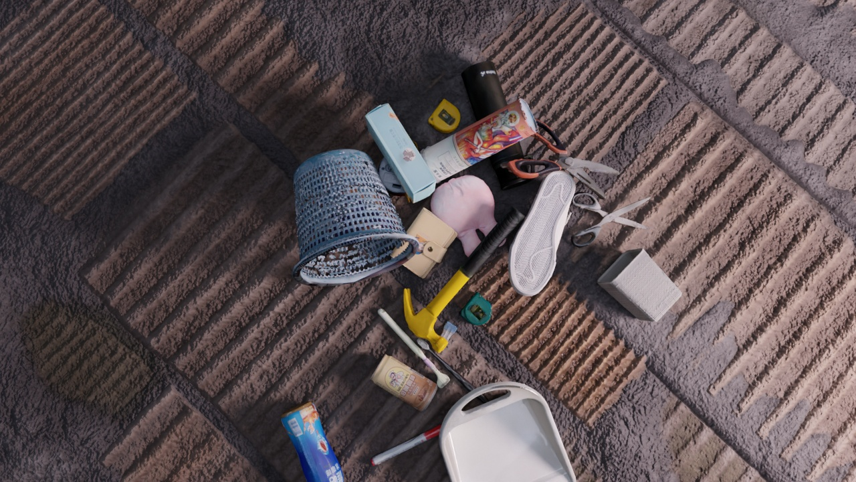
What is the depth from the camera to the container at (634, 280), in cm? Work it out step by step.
Opposite edges: (615, 260), (668, 310)
Actual size parallel to the image plane ≈ 13.7 cm
Size in pixels = √((668 - 615)² + (310 - 260)²) = 73 px
Focal length ≈ 610 px
Distance = focal length · actual size / size in pixels = 610 · 13.7 / 73 = 114.5 cm
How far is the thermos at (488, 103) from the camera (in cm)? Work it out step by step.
Opposite edges: (475, 63), (516, 186)
Actual size parallel to the image plane ≈ 25.2 cm
Size in pixels = √((516 - 475)² + (186 - 63)²) = 130 px
Distance = focal length · actual size / size in pixels = 610 · 25.2 / 130 = 118.2 cm
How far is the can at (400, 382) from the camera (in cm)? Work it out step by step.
Opposite edges: (376, 366), (432, 400)
Actual size parallel to the image plane ≈ 11.9 cm
Size in pixels = √((432 - 376)² + (400 - 366)²) = 66 px
Distance = focal length · actual size / size in pixels = 610 · 11.9 / 66 = 110.0 cm
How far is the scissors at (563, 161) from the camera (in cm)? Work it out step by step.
Opposite edges: (536, 120), (618, 174)
Actual size parallel to the image plane ≈ 18.0 cm
Size in pixels = √((618 - 536)² + (174 - 120)²) = 98 px
Distance = focal length · actual size / size in pixels = 610 · 18.0 / 98 = 112.0 cm
